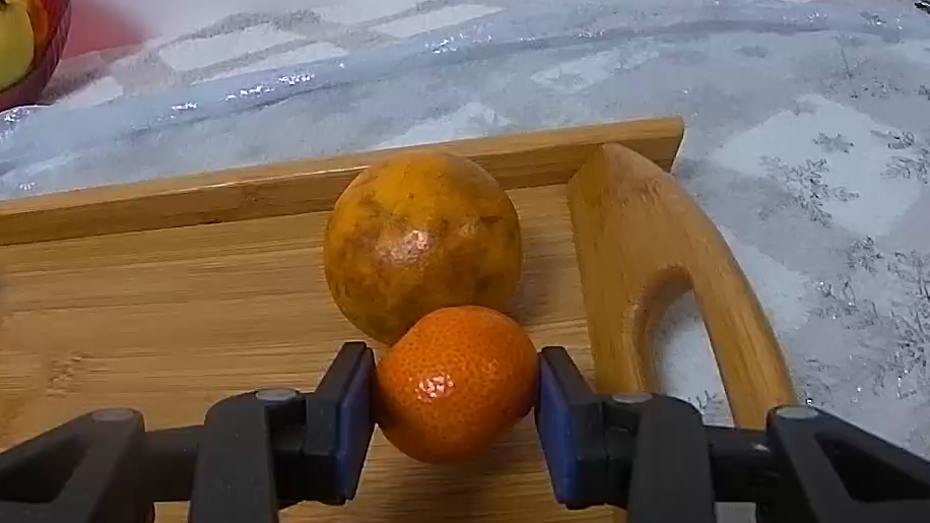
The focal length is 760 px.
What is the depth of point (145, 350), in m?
0.222
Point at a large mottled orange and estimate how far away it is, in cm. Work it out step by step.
Position in the image: (421, 233)
Edges: (324, 270), (515, 212)
Span in the image = √((515 - 324)² + (270 - 212)²) = 200 px
Physical span ≈ 5.1 cm
Distance = focal length · physical span / span in the image = 760 · 5.1 / 200 = 19.4 cm
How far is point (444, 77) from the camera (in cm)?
39.2
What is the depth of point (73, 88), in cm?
51.8
